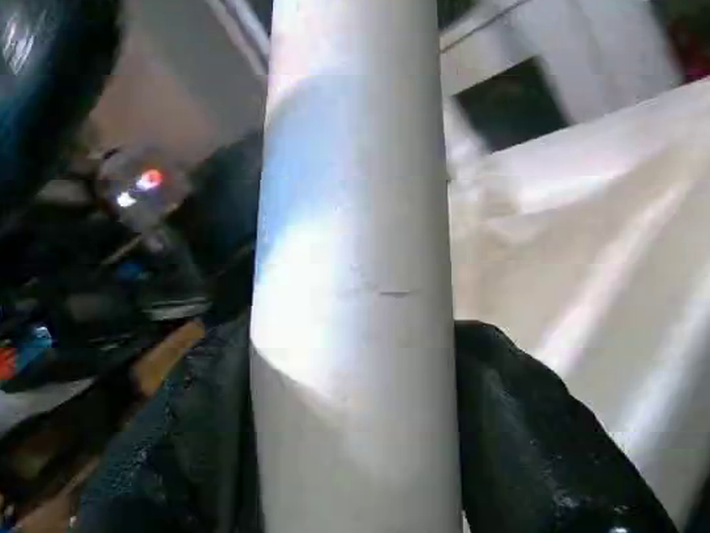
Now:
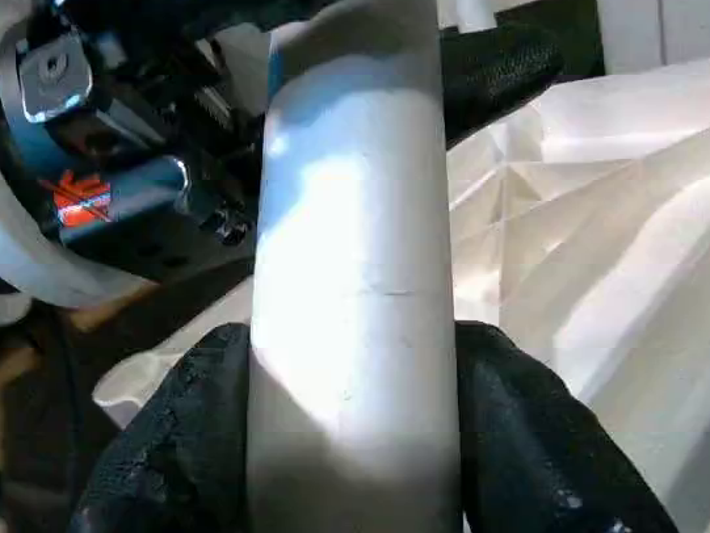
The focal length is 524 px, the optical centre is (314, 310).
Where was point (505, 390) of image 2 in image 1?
on the gripper
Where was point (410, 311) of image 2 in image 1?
moved
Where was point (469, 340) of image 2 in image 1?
on the gripper
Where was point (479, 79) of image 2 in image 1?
hidden
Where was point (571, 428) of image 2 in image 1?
on the gripper
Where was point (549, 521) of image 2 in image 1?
on the gripper
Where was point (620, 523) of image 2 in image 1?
on the gripper
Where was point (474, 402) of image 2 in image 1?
on the gripper
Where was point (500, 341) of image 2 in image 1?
on the gripper
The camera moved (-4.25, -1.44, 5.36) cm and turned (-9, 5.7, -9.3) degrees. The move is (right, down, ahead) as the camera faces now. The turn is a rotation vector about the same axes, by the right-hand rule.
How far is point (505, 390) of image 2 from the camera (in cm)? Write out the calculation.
Same point in image 1: it moves with the camera, so can't triangulate
Depth: about 8.0 cm
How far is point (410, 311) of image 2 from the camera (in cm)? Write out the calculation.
Same point in image 1: it moved, so can't triangulate
Depth: about 8.9 cm
